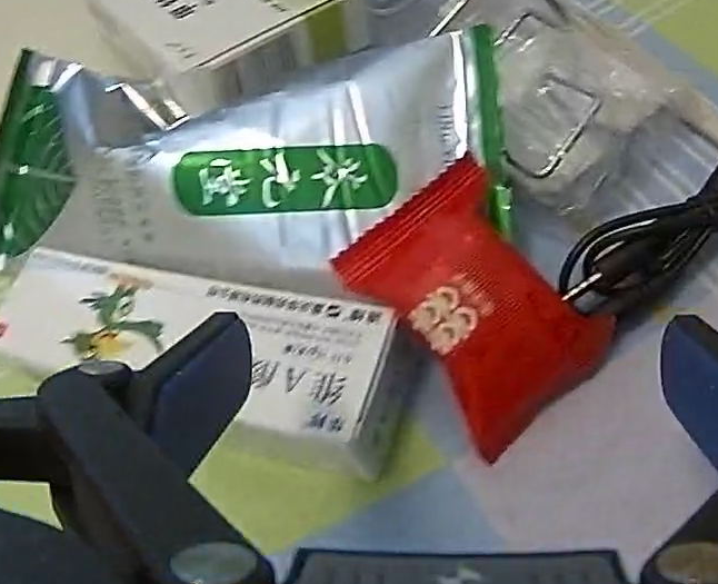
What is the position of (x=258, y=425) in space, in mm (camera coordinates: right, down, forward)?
(-25, 33, 200)

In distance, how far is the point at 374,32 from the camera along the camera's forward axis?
0.283 metres

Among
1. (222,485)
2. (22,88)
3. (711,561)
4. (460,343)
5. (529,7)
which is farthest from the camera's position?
(22,88)

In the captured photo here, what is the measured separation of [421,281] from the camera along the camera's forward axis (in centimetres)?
20.4

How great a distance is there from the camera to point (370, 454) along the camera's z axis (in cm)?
20.2

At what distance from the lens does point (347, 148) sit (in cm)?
22.8

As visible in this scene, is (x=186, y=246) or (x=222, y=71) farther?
(x=222, y=71)

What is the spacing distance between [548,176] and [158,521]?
17.5 centimetres

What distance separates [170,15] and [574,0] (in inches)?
5.99

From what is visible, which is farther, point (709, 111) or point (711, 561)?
point (709, 111)

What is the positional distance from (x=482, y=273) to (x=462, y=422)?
42mm

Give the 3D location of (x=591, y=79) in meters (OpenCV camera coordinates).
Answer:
(0.071, -0.064, 0.240)

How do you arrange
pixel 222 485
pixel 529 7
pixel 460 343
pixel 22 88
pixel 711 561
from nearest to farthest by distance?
pixel 711 561, pixel 460 343, pixel 222 485, pixel 529 7, pixel 22 88

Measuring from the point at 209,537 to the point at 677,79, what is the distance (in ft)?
0.792

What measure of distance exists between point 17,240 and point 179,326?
0.093 meters

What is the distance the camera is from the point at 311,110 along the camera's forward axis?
0.232 metres

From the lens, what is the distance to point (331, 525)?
0.686ft

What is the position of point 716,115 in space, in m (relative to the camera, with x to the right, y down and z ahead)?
(0.116, -0.055, 0.247)

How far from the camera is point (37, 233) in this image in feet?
0.873

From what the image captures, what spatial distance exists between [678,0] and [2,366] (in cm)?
27.6

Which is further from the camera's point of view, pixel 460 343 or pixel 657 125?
pixel 657 125

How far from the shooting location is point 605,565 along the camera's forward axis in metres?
0.064

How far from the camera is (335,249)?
0.227m
